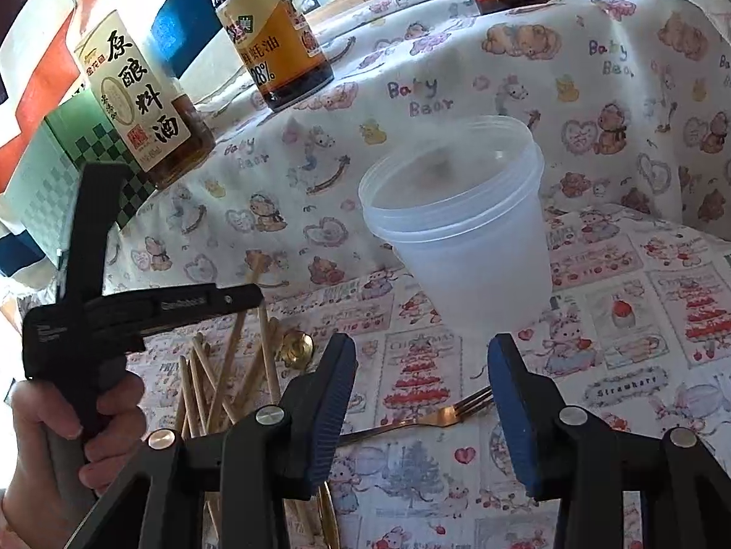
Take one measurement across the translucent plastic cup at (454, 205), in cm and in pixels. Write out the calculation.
Physical size ≈ 13.3 cm
Opposite edges: (445, 122), (469, 334)
Apparent size = √((469 − 445)² + (334 − 122)²) = 213 px
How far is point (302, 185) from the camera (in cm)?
26.2
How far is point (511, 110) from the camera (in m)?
0.230
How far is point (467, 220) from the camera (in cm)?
15.9
